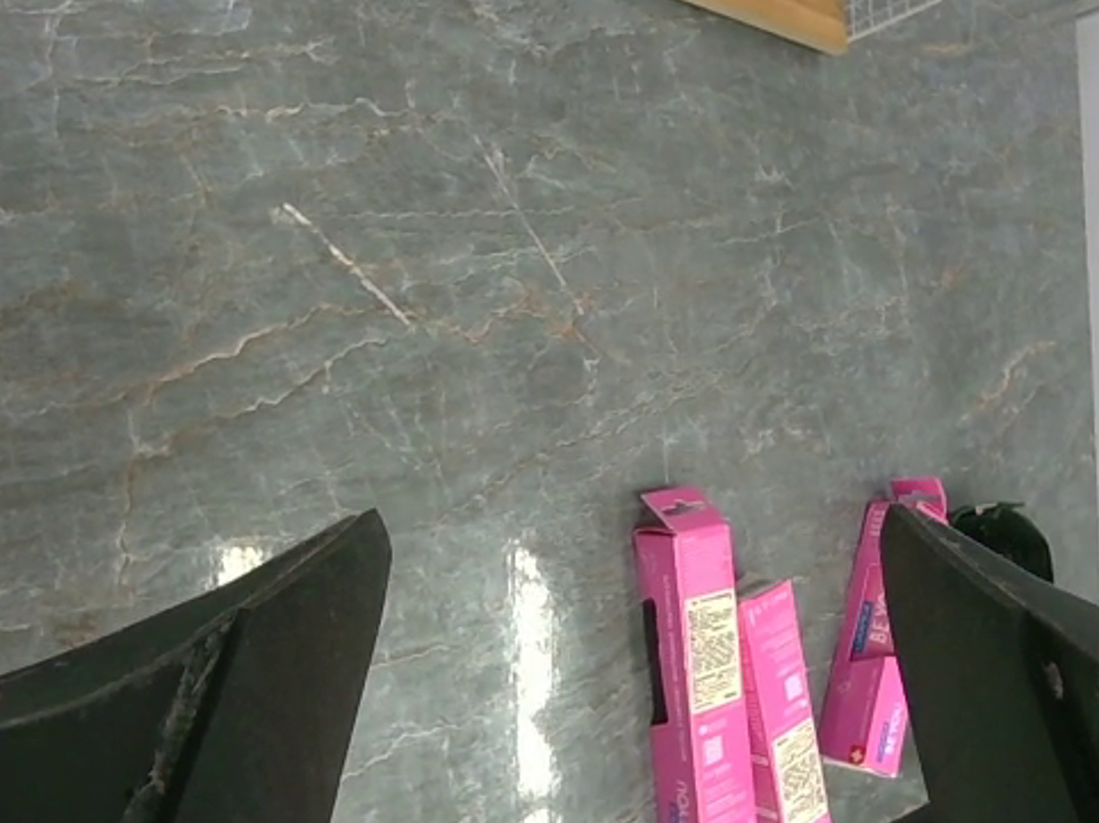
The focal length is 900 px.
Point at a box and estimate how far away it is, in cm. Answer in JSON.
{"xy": [682, 552], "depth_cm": 41.5}
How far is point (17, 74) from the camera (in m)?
0.274
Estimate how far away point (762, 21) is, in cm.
50.5
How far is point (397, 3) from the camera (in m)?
0.364
